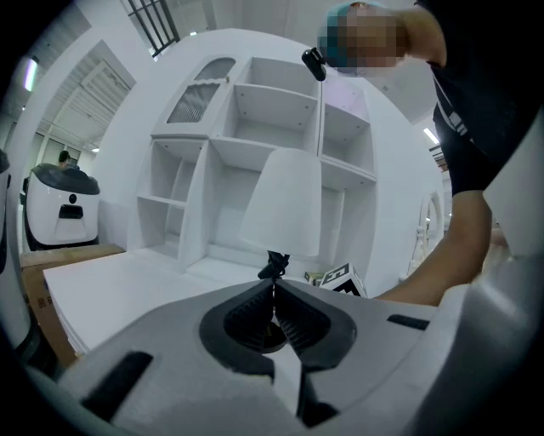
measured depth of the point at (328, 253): 26.6 inches
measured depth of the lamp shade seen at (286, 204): 7.1 inches
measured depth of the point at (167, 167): 20.1 inches
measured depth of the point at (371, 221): 17.9 inches
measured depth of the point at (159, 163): 17.6 inches
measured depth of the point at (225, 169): 25.0 inches
